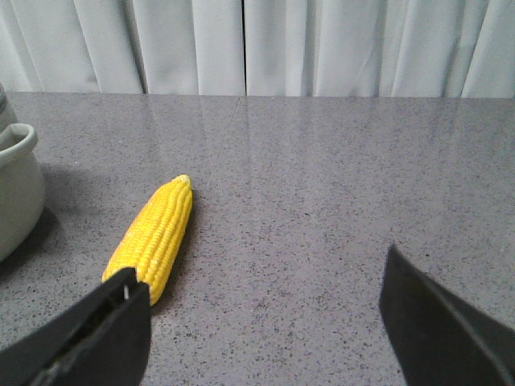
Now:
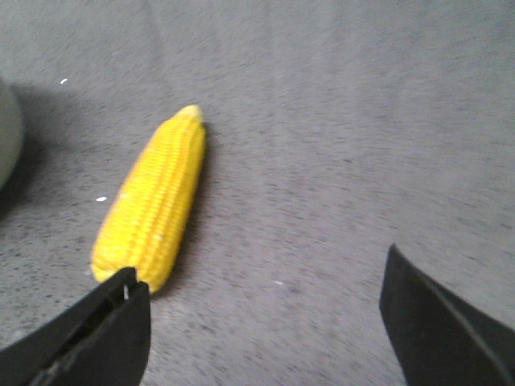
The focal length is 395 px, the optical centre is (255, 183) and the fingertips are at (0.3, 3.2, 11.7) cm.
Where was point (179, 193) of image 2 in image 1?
[172, 233]
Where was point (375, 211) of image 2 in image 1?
[326, 248]
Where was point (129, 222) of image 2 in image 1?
[133, 251]
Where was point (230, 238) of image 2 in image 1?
[211, 271]
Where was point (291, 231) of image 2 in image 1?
[261, 264]
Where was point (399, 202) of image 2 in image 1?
[345, 241]
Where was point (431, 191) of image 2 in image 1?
[371, 233]
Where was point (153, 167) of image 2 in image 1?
[152, 214]
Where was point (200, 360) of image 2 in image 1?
[185, 358]
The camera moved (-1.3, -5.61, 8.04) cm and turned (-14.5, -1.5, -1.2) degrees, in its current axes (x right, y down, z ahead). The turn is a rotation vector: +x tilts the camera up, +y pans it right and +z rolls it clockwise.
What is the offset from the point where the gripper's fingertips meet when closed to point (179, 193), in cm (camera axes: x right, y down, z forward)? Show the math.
Match in image 1: (172, 233)
Lens distortion: small
Without the rotation = (172, 233) rotated by (14.5, 1.5, 1.2) degrees = (183, 131)
Shift in y = 131 - 193 = -62 px
Pixels from centre = 131 - 183 = -52 px
Depth = (focal length * move down - pixels from centre * move ahead) / shift = (395 * (-5.61) - (-52) * 8.04) / (-62) = (-2215.95 - (-418.08)) / (-62) = -1797.87 / (-62) = 29.0 cm
Right of the camera = (x - centre x) * depth / focal length = (179 - 255) * 29.0 / 395 = -5.6 cm
Down from the camera = (y - centre y) * depth / focal length = (193 - 183) * 29.0 / 395 = 0.7 cm
Offset = (right, down, depth) - fingertips = (-5.6, 0.7, 29.0) - (0.3, 3.2, 11.7) = (-5.9, -2.5, 17.3) cm
Is that point where the fingertips would close? no
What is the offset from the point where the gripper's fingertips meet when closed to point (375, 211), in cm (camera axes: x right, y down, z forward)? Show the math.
Match in image 1: (326, 248)
Lens distortion: small
Without the rotation = (326, 248) rotated by (14.5, 1.5, 1.2) degrees = (336, 149)
Shift in y = 149 - 211 = -62 px
Pixels from centre = 149 - 183 = -34 px
Depth = (focal length * move down - pixels from centre * move ahead) / shift = (395 * (-5.61) - (-34) * 8.04) / (-62) = (-2215.95 - (-273.36)) / (-62) = -1942.59 / (-62) = 31.3 cm
Right of the camera = (x - centre x) * depth / focal length = (375 - 255) * 31.3 / 395 = 9.5 cm
Down from the camera = (y - centre y) * depth / focal length = (211 - 183) * 31.3 / 395 = 2.2 cm
Offset = (right, down, depth) - fingertips = (9.5, 2.2, 31.3) - (0.3, 3.2, 11.7) = (9.2, -1.0, 19.6) cm
Is that point where the fingertips would close? no
